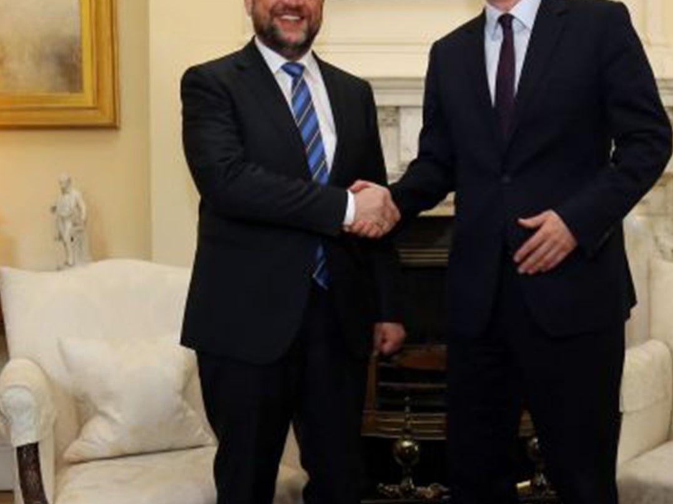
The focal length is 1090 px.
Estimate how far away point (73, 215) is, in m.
4.461
